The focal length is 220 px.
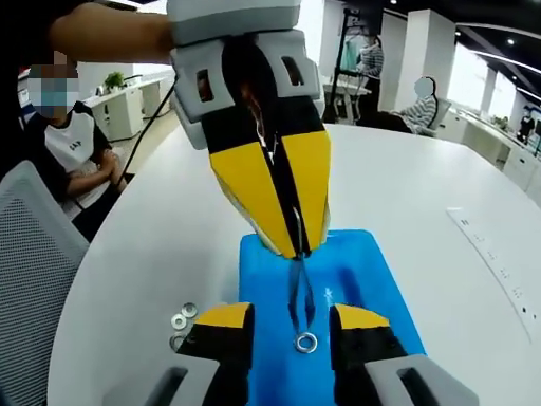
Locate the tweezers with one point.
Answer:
(298,289)

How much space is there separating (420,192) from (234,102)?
1.302 ft

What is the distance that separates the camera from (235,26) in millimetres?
98

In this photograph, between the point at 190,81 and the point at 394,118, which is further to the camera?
the point at 394,118

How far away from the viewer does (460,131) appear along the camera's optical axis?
1958 millimetres

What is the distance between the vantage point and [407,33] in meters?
2.68

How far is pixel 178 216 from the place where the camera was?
0.955ft

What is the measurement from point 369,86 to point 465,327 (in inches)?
93.75

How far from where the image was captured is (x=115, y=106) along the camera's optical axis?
7.996 feet

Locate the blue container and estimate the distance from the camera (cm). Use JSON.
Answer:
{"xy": [372, 264], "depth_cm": 18.1}

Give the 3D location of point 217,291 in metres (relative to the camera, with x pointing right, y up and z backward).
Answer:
(-0.054, -0.086, -0.203)

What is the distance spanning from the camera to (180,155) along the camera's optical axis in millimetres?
447

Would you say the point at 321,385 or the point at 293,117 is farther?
the point at 321,385

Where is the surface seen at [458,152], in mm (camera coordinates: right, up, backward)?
(686, 192, -595)

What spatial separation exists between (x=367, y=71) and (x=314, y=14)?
279.0 centimetres

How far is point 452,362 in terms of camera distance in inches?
4.59

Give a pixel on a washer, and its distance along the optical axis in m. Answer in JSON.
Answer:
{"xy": [306, 344], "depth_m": 0.157}

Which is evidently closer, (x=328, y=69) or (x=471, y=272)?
(x=471, y=272)

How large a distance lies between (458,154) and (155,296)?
0.91 m

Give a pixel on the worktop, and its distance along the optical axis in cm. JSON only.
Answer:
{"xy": [125, 287], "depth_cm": 19.4}

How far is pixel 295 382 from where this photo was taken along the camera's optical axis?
0.13 metres
